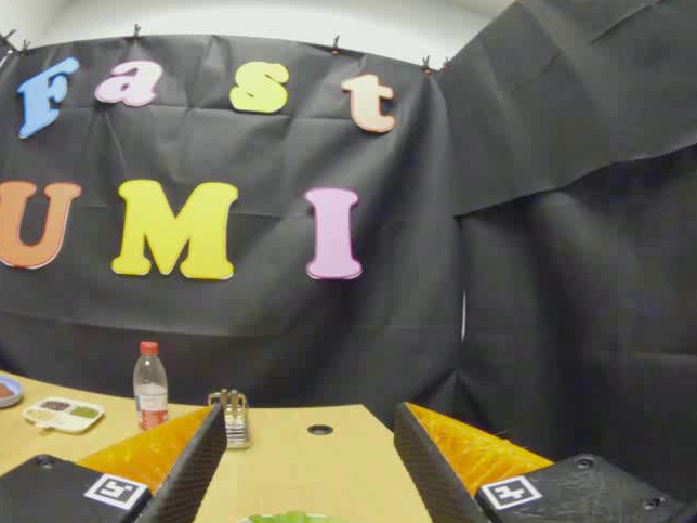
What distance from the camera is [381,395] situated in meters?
1.009

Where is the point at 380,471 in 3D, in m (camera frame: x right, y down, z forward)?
(0.060, 0.399, 0.476)

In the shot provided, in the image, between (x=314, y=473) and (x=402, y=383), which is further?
(x=402, y=383)

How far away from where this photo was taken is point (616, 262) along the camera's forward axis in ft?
1.938

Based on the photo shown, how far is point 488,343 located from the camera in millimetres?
953

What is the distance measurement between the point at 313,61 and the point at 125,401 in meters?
1.409

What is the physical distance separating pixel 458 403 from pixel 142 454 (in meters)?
1.127

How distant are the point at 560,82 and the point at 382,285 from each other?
0.869 meters

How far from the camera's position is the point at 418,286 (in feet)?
3.504

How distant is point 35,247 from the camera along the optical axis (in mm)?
732

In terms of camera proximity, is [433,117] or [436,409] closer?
[436,409]

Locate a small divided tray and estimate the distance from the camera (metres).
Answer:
(65, 413), 0.473 metres

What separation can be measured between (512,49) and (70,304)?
1622mm

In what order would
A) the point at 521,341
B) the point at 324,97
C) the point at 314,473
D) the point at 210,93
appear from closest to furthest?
the point at 314,473
the point at 521,341
the point at 210,93
the point at 324,97

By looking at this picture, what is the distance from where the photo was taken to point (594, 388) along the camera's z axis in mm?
584

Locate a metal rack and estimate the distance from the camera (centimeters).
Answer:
[235,415], 54.0 centimeters

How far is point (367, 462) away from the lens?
0.508 meters

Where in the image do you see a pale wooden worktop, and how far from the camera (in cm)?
[316, 474], 46.1 cm

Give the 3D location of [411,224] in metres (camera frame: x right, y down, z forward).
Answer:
(0.202, -0.133, 1.091)

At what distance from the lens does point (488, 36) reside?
0.897 metres
